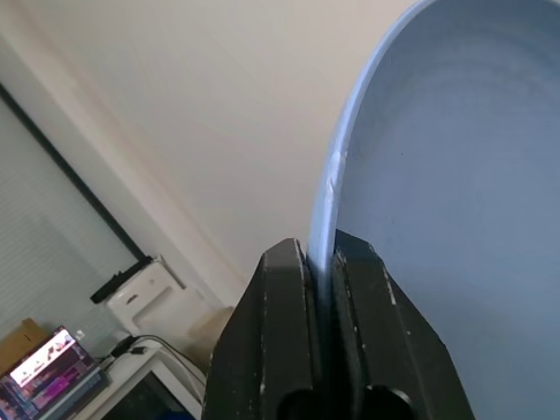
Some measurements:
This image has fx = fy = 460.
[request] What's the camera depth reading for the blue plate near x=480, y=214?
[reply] 14.7 cm
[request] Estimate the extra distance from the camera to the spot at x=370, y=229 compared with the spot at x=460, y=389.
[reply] 5.7 cm
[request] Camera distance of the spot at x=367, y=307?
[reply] 7.0 cm
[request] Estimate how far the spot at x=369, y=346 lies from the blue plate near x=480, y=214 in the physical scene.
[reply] 9.8 cm
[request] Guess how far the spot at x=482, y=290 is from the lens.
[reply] 14.0 cm
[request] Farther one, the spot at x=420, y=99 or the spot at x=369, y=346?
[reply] The spot at x=420, y=99
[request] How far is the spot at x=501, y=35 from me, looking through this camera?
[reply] 14.9 cm
